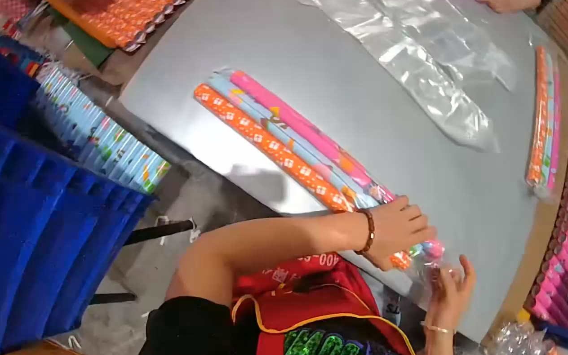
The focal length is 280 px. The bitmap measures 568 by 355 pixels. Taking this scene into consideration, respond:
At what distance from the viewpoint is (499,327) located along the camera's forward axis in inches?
14.55

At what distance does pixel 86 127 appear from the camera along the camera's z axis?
0.542 metres

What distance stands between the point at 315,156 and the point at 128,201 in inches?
13.40

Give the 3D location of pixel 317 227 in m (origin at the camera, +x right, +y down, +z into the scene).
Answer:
(0.042, 0.062, 0.346)

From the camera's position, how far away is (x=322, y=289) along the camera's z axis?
1.576 ft

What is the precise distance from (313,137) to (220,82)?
0.200 meters

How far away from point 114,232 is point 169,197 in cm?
60.7

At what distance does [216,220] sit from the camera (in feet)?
3.293

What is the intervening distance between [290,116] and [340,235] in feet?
0.689

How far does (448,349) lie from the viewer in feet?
0.956

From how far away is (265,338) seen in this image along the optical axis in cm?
23.7

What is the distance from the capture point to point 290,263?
50.7cm

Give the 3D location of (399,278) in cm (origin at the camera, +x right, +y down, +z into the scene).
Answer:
(19.2, 16.2, 40.5)

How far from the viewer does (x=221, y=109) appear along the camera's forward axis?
18.23 inches

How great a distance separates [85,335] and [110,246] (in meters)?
0.976

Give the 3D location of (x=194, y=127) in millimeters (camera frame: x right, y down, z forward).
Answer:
(-480, -279, 1422)

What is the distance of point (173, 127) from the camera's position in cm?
156.5
